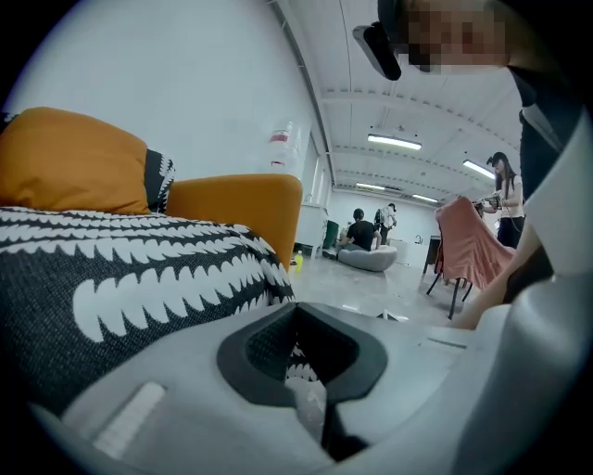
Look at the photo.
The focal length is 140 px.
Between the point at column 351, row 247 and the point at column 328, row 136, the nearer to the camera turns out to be the point at column 351, row 247.
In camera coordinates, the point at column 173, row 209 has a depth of 0.4 m.
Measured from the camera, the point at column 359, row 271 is 1.8 m away.
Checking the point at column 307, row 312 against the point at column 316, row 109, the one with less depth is the point at column 307, row 312.
